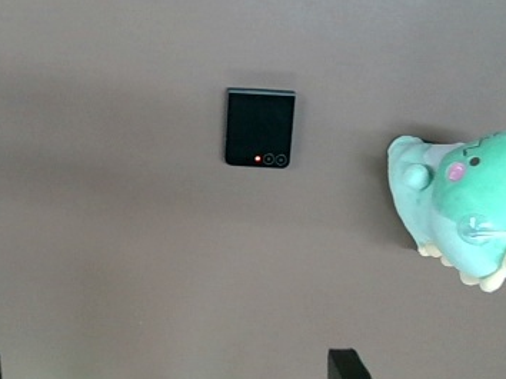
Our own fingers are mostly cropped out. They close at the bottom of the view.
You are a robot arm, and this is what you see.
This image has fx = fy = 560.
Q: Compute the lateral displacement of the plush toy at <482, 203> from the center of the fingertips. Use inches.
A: 9.2in to the right
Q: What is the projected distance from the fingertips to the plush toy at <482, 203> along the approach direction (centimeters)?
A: 26.9cm
